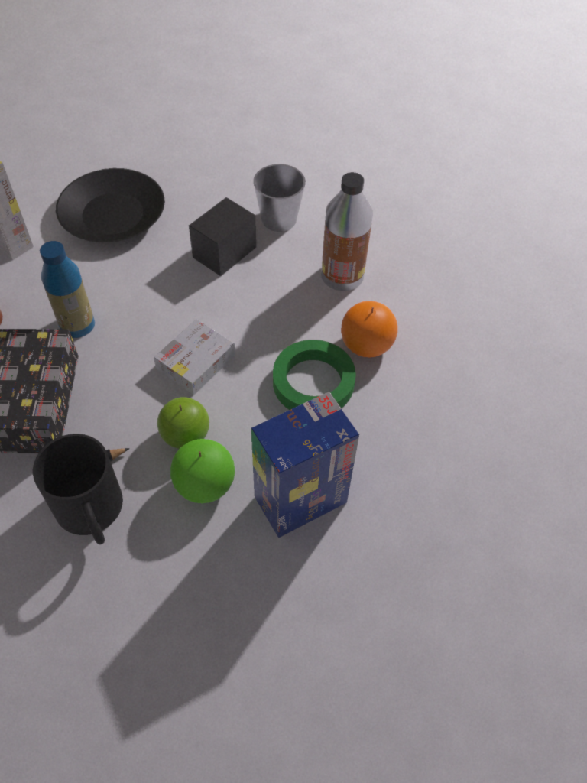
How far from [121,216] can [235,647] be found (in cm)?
70.0

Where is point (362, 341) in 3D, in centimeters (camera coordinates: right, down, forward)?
(9.2, -6.7, 100.1)

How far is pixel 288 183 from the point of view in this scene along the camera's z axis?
1.176 meters

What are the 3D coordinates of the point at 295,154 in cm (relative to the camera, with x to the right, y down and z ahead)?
(0.3, -40.6, 128.9)

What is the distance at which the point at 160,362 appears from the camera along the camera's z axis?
1.006m

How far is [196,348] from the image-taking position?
1018 mm

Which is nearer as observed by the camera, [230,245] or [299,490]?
[299,490]

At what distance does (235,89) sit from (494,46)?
527 millimetres

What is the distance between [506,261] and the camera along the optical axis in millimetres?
1158

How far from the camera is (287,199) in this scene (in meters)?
1.118

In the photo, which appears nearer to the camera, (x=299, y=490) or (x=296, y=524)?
(x=299, y=490)

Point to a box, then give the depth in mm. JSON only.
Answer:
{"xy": [194, 356], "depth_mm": 1010}

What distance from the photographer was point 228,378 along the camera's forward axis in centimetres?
102.5

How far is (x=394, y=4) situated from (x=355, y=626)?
1295 millimetres

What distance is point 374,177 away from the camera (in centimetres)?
126.1

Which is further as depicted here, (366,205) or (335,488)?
(366,205)

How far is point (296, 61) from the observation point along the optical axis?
1442mm

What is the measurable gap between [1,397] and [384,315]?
501mm
